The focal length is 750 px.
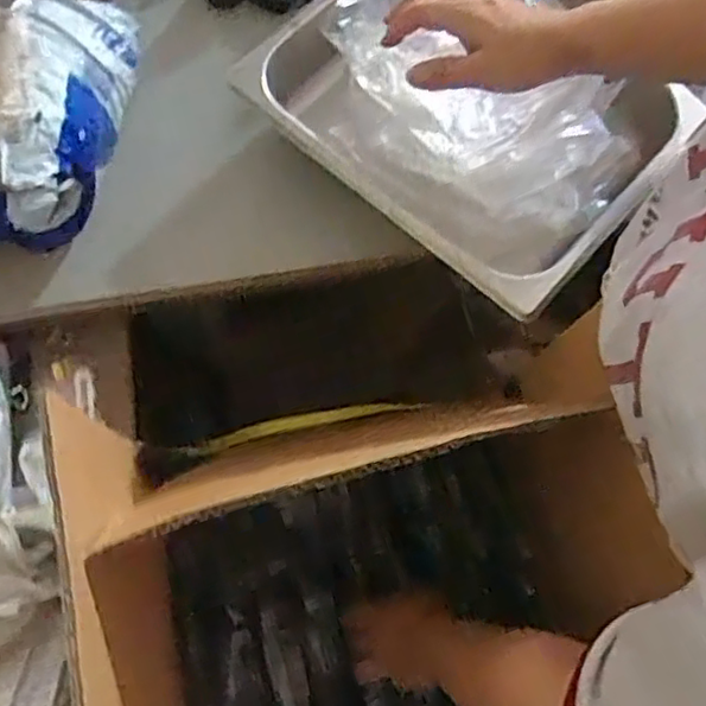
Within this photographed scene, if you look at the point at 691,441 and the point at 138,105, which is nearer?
the point at 691,441

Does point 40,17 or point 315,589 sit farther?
point 315,589

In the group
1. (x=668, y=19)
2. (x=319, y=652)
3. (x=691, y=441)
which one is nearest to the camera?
(x=691, y=441)

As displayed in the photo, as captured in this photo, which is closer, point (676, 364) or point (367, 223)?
point (676, 364)

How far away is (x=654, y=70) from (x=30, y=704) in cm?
60.3

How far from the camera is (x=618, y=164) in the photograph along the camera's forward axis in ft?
2.041

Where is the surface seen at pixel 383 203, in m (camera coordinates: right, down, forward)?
(0.025, -0.120, 0.601)

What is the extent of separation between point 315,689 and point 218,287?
0.390 metres

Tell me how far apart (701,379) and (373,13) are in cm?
47.1

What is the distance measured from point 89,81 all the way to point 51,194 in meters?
0.138

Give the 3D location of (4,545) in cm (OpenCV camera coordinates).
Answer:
(-23.3, 12.9, 51.0)

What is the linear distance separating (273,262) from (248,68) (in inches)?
6.53

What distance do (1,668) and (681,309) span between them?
1.582ft

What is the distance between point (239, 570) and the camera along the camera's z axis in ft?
2.299

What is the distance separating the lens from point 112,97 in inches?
25.34

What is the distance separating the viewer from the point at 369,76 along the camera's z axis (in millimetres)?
637

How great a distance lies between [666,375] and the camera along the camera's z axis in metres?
0.321

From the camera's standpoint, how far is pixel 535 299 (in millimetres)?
554

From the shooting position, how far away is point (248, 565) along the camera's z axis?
0.703 meters

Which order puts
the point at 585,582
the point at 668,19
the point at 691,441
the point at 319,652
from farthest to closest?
1. the point at 319,652
2. the point at 585,582
3. the point at 668,19
4. the point at 691,441

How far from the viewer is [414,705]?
696mm

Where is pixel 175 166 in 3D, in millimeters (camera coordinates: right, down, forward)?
(-154, -162, 655)

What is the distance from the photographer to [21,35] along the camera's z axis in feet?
1.979
